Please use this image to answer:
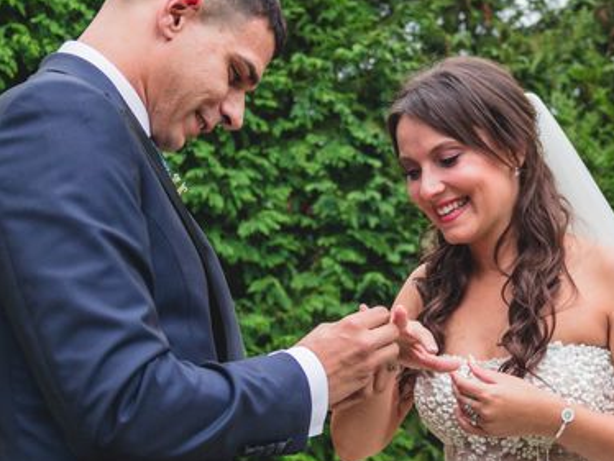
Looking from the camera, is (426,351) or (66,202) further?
(426,351)

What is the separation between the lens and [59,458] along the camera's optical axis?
1.61 m

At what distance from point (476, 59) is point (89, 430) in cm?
176

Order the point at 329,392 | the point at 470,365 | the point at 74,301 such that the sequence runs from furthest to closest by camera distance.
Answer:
1. the point at 470,365
2. the point at 329,392
3. the point at 74,301

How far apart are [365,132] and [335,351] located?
272 centimetres

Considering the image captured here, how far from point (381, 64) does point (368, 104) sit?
0.69 feet

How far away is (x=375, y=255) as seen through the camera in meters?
4.50

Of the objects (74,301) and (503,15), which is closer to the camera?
(74,301)

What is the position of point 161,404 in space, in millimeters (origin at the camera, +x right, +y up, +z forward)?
(-220, -264, 1489)

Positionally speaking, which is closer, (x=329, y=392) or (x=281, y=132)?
(x=329, y=392)

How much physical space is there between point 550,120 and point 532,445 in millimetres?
1047

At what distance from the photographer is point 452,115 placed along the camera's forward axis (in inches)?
103

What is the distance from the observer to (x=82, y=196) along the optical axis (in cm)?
151

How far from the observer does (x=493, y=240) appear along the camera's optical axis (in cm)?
282

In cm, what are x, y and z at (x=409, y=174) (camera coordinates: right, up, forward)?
(29, 16, 276)

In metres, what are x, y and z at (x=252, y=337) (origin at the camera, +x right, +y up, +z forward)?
(-0.24, -0.46, 4.26)

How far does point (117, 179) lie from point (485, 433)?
1285mm

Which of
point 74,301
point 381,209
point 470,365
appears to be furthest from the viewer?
point 381,209

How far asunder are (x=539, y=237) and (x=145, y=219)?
1397 millimetres

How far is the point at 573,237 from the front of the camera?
275cm

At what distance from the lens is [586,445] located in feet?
7.72

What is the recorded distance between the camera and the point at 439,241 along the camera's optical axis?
9.99ft

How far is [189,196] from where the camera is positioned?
166 inches
